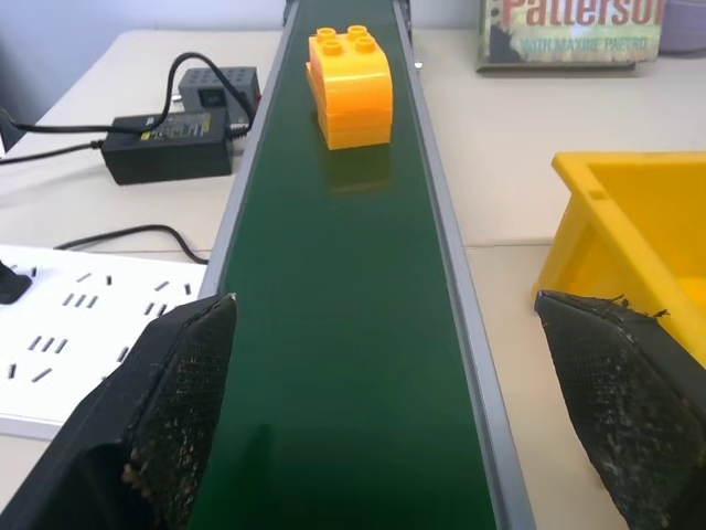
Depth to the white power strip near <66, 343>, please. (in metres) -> Approximately 0.197 meters
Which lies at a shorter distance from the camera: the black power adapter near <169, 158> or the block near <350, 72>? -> The block
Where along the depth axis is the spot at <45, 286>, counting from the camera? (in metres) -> Approximately 0.224 meters
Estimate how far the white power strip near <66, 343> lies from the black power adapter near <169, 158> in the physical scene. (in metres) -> Approximately 0.168 meters
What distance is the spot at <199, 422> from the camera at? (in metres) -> Approximately 0.076 meters
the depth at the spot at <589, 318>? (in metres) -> Approximately 0.080 meters
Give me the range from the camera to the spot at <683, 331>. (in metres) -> Approximately 0.128 meters
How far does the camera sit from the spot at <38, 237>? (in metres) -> Approximately 0.291 meters
